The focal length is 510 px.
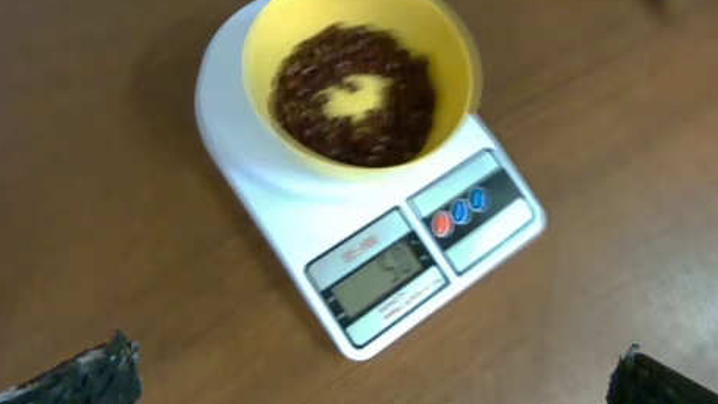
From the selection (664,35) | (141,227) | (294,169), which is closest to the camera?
(294,169)

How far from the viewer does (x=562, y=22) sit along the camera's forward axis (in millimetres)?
392

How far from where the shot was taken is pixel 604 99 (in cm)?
37.2

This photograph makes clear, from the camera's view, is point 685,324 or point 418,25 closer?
point 418,25

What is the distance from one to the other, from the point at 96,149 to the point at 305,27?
0.15 m

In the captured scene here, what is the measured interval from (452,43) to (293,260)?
151 mm

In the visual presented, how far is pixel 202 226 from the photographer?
1.020 feet

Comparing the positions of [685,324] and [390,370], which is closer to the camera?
[390,370]

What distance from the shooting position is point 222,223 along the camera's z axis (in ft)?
1.03

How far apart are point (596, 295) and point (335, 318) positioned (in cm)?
17.1

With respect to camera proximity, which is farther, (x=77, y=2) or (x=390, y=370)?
(x=77, y=2)

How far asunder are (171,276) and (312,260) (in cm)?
8.4

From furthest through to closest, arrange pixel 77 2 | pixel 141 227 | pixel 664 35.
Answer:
1. pixel 664 35
2. pixel 77 2
3. pixel 141 227

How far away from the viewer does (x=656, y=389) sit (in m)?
0.08

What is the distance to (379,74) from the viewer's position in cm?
30.6

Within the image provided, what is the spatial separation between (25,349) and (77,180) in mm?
99

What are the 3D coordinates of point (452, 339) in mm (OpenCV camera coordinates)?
(56, 82, 303)

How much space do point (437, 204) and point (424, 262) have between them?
0.119 feet

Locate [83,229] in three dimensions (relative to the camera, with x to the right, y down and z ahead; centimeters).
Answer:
(-16.1, 1.6, 30.4)

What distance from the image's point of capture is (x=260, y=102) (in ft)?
0.89

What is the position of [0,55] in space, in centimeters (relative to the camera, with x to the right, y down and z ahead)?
(-23.2, -9.5, 33.6)

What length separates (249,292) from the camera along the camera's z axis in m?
0.30

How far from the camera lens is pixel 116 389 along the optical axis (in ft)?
0.29
